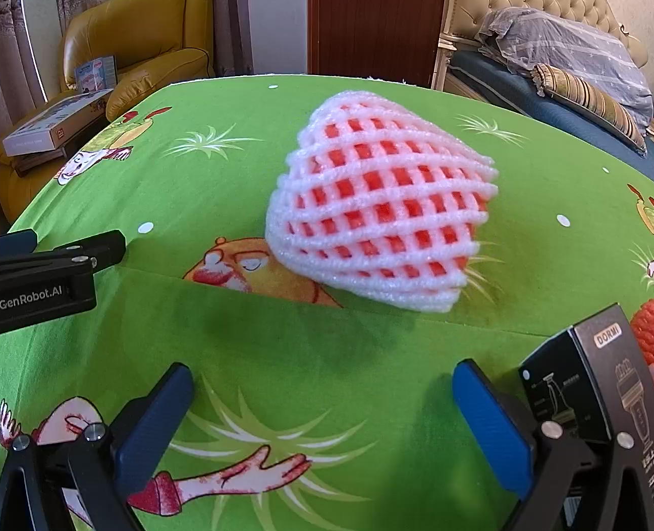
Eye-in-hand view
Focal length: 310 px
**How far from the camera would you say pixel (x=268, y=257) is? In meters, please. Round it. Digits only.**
0.15

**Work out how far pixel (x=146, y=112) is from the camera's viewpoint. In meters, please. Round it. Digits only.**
0.29

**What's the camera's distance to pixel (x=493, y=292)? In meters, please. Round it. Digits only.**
0.13

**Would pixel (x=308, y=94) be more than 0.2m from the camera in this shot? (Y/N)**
Y

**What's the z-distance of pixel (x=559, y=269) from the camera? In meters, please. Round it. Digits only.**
0.15

